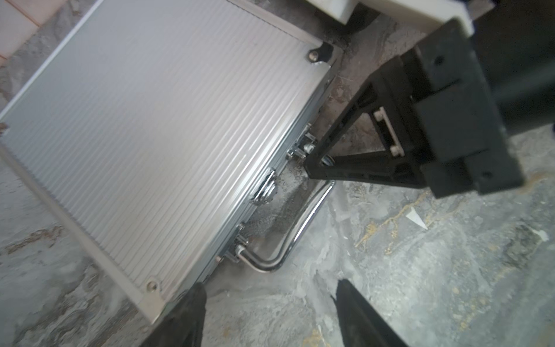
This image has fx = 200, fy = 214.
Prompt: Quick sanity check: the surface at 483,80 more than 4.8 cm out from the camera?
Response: yep

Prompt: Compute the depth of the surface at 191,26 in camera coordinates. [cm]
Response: approximately 16.4 cm

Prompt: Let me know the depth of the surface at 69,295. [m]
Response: approximately 0.180 m

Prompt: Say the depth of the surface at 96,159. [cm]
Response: approximately 15.0 cm

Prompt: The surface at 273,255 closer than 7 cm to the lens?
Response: nope

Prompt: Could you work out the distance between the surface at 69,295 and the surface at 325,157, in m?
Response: approximately 0.268 m

